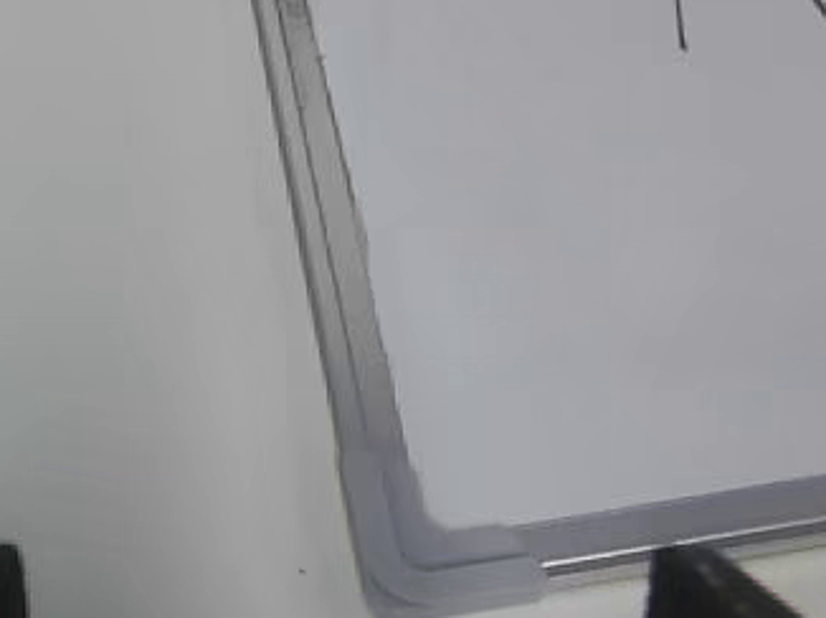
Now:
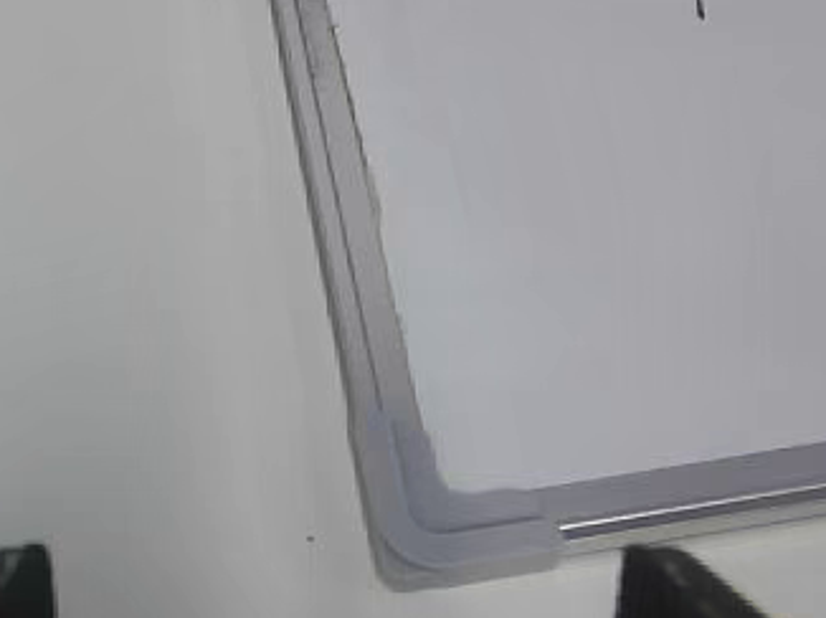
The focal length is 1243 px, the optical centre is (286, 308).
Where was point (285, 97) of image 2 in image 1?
[273, 129]
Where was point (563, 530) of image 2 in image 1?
[546, 568]
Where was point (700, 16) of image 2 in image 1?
[682, 48]
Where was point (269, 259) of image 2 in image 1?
[260, 294]
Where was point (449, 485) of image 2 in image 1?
[436, 521]
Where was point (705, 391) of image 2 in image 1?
[684, 427]
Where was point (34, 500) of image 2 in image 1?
[32, 537]
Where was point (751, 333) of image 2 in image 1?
[728, 368]
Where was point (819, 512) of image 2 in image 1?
[792, 547]
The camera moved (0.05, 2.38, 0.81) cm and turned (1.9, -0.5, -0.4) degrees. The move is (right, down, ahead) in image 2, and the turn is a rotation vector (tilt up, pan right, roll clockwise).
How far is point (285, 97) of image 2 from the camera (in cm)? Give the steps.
Match in image 1: (273, 129)
Lens distortion: small
With the camera's turn undone = (273, 129) rotated by (-1.9, 0.5, 0.4) degrees = (285, 171)
Shift in y = 171 - 97 = 74 px
Pixels from centre = 171 - 308 = -137 px
Depth = (focal length × move down - pixels from centre × move ahead) / shift = (1243 × 2.38 - (-137) × 0.81) / 74 = (2958.34 - (-110.97)) / 74 = 3069.31 / 74 = 41.5 cm
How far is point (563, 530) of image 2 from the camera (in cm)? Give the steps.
Match in image 1: (546, 568)
Lens distortion: small
With the camera's turn undone = (546, 568) rotated by (-1.9, 0.5, 0.4) degrees = (557, 614)
Shift in y = 614 - 530 = 84 px
Pixels from centre = 614 - 308 = 306 px
Depth = (focal length × move down - pixels from centre × move ahead) / shift = (1243 × 2.38 - 306 × 0.81) / 84 = (2958.34 - 247.86) / 84 = 2710.48 / 84 = 32.3 cm
